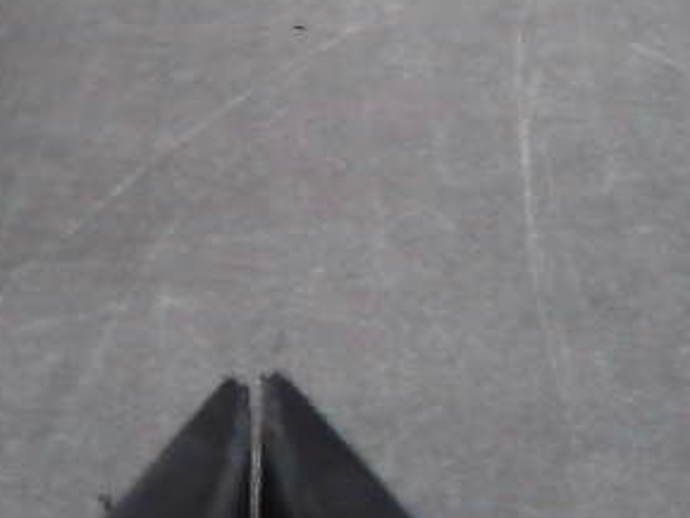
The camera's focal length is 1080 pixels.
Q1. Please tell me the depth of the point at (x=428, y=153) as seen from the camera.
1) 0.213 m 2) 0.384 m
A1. 2

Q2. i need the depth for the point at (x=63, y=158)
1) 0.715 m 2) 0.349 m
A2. 2

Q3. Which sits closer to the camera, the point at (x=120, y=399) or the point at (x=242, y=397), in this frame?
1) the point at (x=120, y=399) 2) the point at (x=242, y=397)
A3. 2

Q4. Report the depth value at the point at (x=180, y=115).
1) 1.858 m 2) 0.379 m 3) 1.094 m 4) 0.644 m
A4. 2

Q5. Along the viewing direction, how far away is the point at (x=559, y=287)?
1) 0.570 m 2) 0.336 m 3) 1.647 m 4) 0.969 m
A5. 2

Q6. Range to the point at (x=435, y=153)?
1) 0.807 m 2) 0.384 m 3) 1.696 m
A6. 2

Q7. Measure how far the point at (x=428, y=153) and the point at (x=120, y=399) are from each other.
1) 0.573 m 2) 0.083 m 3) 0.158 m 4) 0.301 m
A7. 3

